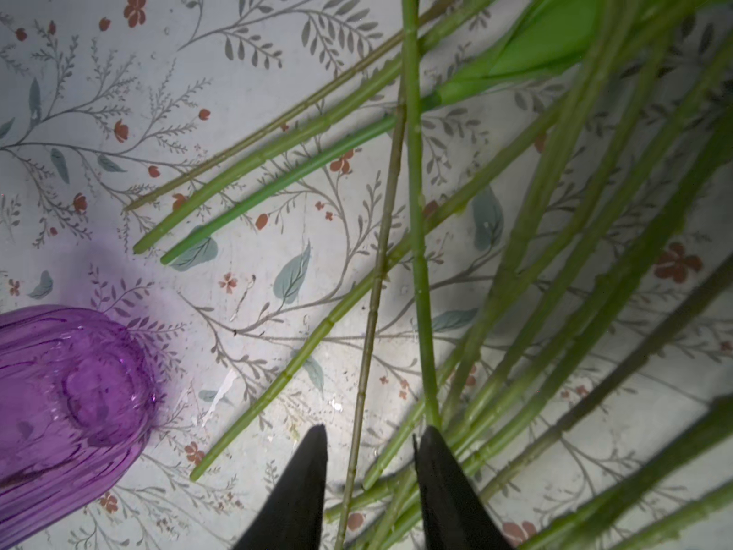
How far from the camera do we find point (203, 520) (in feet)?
0.635

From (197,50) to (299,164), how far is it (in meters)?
0.081

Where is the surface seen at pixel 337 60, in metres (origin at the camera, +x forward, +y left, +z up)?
(0.138, 0.013, 0.091)

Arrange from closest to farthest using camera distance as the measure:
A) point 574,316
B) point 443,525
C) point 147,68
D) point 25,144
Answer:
1. point 443,525
2. point 574,316
3. point 147,68
4. point 25,144

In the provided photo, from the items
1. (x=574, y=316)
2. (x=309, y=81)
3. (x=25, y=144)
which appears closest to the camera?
(x=574, y=316)

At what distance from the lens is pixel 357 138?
13.8 centimetres

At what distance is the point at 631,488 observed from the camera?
0.124 metres

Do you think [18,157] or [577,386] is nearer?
[577,386]

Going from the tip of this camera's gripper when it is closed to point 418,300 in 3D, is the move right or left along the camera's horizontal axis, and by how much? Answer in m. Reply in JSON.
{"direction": "right", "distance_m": 0.021}

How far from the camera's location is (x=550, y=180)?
0.110m

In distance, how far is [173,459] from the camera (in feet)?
0.641

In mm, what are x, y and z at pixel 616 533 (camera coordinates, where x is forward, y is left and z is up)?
(127, -104, -100)

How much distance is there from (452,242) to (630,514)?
12.6cm

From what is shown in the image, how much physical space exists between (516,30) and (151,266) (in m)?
0.206

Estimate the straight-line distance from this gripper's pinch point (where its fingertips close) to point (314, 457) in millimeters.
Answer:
21

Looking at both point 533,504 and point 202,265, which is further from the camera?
point 202,265

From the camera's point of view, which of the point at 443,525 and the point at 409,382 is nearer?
the point at 443,525

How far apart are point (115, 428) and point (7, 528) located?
55 mm

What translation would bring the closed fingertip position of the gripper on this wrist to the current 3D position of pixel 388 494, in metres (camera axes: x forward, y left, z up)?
(0.056, -0.010, -0.051)

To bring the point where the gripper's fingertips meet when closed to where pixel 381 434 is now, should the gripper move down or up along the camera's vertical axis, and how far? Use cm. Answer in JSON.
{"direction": "down", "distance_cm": 2.5}

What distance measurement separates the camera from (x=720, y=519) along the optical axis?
116mm

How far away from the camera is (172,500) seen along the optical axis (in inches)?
7.85

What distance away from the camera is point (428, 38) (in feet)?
0.408

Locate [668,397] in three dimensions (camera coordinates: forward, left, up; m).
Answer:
(0.117, -0.116, -0.044)

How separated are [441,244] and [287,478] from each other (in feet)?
0.322

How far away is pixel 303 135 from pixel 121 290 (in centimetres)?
14.8

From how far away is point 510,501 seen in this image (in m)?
0.138
